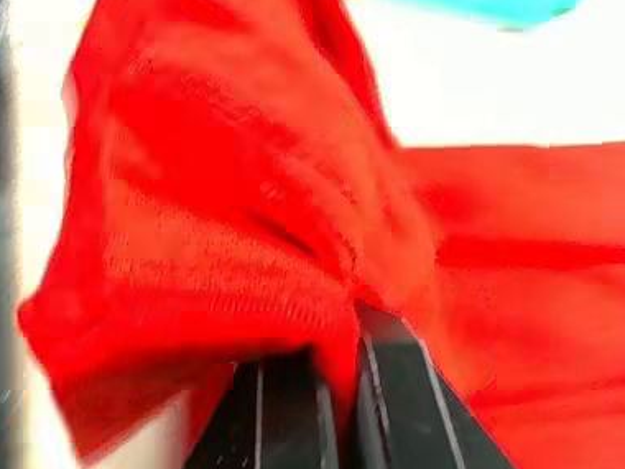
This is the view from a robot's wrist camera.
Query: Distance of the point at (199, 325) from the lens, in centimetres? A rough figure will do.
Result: The point at (199, 325) sits about 7 centimetres away.
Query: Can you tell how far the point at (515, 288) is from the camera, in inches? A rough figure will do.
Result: Depth: 9 inches.
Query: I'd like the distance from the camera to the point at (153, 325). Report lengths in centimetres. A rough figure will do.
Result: 7 centimetres or so.
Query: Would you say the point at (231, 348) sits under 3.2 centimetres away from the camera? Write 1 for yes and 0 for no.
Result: 0
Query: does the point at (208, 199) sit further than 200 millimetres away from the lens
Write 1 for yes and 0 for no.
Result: 0
